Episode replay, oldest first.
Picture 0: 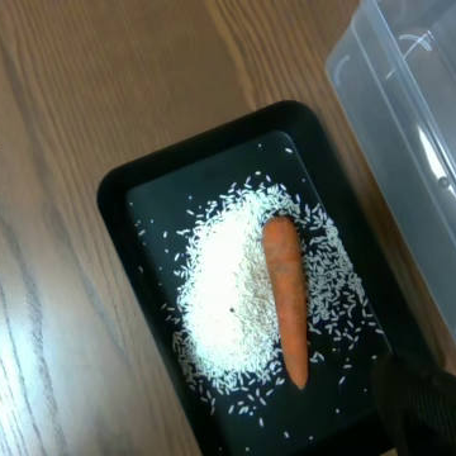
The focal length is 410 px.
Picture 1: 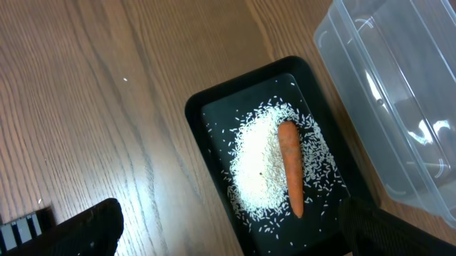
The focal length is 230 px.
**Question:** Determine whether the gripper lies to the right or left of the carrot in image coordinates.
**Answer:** Left

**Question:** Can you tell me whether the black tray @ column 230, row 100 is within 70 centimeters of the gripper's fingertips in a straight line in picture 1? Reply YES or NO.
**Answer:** YES

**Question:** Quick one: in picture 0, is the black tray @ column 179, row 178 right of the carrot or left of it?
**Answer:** Left

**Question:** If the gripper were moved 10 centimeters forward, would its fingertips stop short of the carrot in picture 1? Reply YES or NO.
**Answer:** YES

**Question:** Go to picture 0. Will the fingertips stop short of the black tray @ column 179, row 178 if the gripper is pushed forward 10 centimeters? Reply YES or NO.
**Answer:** YES

